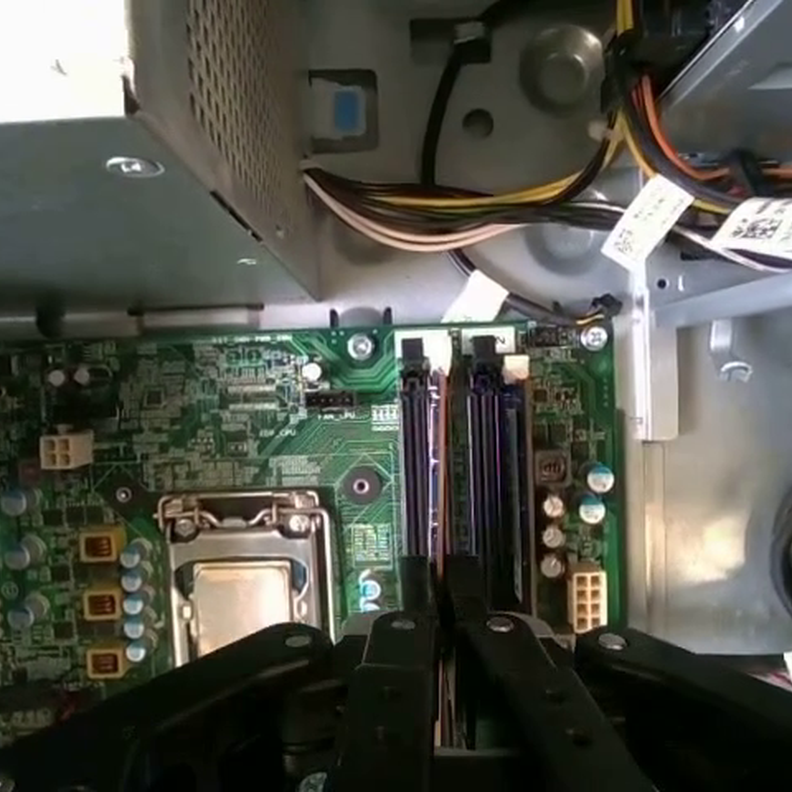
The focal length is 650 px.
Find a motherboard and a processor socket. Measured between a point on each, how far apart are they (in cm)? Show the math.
Motherboard: pixel (88, 512), depth ≈ 20.5 cm
Processor socket: pixel (249, 553), depth ≈ 20.1 cm
Gap in the image plane ≈ 5.3 cm
Depth gap = 20.5 - 20.1 = 0.4 cm
Distance = sqrt(gap in the image plane^2 + depth gap^2) = sqrt(5.3^2 + 0.4^2) = 5.3 cm
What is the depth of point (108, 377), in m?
0.204
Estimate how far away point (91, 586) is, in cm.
20.5
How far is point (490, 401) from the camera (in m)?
0.191
